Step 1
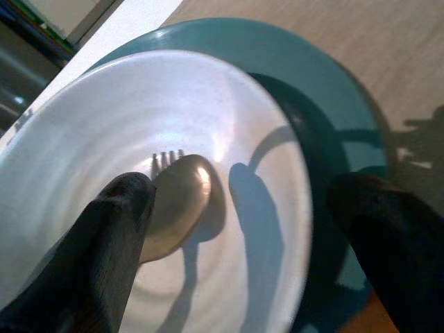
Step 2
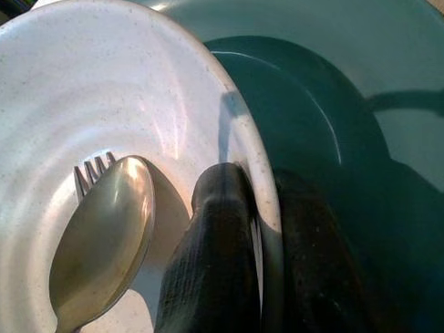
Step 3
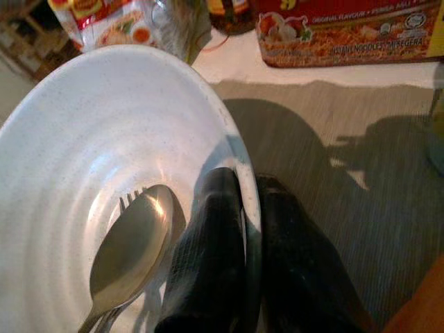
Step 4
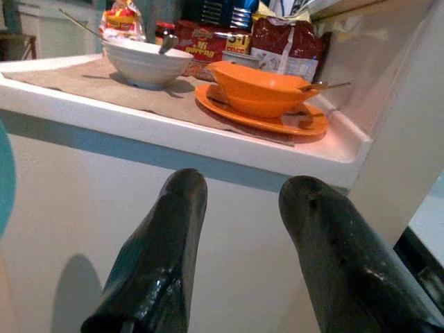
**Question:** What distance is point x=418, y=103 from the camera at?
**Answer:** 11.8 inches

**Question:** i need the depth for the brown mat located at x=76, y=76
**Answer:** 17.6 inches

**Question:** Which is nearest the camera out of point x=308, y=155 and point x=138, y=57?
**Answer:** point x=308, y=155

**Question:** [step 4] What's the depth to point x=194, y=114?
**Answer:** 15.3 inches

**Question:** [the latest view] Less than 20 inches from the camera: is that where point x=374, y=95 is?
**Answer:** yes

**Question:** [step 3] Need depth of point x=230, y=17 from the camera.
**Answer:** 10.4 inches

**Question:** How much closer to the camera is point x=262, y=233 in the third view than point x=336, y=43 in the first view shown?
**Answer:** 3.8 inches

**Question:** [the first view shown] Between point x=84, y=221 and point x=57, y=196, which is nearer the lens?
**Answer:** point x=84, y=221

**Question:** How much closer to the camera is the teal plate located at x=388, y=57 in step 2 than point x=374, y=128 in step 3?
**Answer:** 2.2 inches

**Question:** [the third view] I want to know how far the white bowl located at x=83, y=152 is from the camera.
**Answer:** 6.4 inches

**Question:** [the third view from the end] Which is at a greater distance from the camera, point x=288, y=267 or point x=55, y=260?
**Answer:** point x=55, y=260

